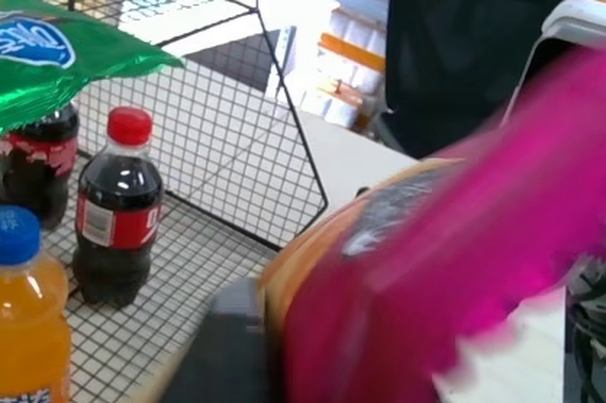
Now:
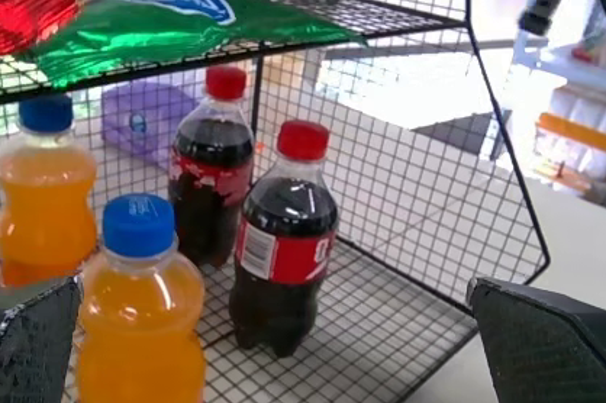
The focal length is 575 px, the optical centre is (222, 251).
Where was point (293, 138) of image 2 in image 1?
[121, 126]
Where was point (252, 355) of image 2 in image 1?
[99, 308]
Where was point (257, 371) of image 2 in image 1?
[105, 322]
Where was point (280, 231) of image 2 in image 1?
[116, 205]
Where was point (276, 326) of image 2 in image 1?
[116, 282]
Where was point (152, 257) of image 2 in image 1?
[25, 263]
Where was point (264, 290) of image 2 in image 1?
[104, 254]
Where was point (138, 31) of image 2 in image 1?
[4, 92]
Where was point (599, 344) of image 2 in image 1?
on the gripper
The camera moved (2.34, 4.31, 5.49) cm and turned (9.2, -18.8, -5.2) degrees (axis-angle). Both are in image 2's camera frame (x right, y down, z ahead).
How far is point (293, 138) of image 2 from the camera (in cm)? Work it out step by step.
Same point in image 1: (121, 126)
Lens distortion: small
Corrected for the turn = (121, 126) rotated by (-9.2, 18.8, 5.2) degrees = (319, 221)
Parallax in y = 221 - 138 = 83 px
Pixels from centre = 221 - 251 = -30 px
Depth = (focal length * move down - pixels from centre * move ahead) / parallax = (575 * 4.31 - (-30) * 5.49) / 83 = (2478.25 - (-164.7)) / 83 = 2642.95 / 83 = 31.8 cm
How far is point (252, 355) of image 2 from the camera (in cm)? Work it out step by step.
Same point in image 1: (99, 308)
Lens distortion: small
Corrected for the turn = (99, 308) rotated by (-9.2, 18.8, 5.2) degrees = (280, 399)
Parallax in y = 399 - 355 = 44 px
Pixels from centre = 399 - 251 = 148 px
Depth = (focal length * move down - pixels from centre * move ahead) / parallax = (575 * 4.31 - 148 * 5.49) / 44 = (2478.25 - 812.52) / 44 = 1665.73 / 44 = 37.9 cm
